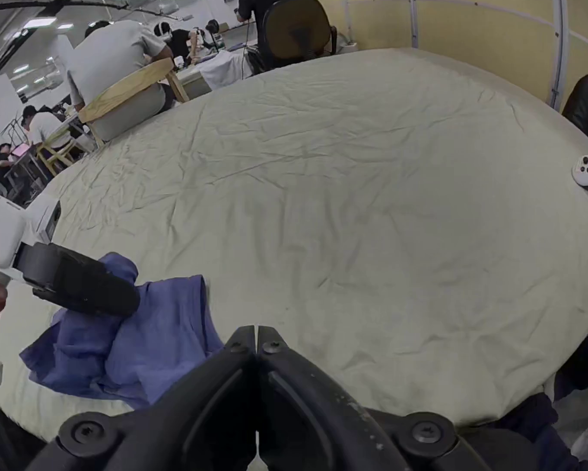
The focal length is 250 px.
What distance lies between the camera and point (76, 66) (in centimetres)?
61.5

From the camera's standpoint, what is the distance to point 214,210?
13.94 inches

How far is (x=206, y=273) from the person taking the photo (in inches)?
11.09

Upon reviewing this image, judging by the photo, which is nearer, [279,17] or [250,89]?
[250,89]

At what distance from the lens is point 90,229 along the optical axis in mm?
414

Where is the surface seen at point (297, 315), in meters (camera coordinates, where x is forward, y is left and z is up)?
(0.229, -0.004, -0.077)

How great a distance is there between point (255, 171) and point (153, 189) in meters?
0.233

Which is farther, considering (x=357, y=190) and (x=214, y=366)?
(x=357, y=190)

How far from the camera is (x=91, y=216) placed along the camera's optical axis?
0.448m

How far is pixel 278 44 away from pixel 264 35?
94mm

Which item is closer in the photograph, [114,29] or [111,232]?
[111,232]

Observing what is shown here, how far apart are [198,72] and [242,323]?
1.988 m

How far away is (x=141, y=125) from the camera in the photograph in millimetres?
850

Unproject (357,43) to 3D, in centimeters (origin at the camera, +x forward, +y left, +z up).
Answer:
(164.2, -60.4, 161.0)

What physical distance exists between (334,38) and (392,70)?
3.185 feet

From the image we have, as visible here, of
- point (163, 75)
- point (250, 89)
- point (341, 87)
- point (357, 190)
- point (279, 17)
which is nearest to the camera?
point (357, 190)

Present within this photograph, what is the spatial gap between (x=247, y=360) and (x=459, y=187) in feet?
1.081

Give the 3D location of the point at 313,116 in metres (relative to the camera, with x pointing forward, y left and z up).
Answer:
(0.484, -0.046, 0.253)

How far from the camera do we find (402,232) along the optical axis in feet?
0.857

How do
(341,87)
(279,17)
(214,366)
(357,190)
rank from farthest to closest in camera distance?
1. (279,17)
2. (341,87)
3. (357,190)
4. (214,366)

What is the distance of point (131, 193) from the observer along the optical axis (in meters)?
0.462

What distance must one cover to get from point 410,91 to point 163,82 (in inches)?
44.58

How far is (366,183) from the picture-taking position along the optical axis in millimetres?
321
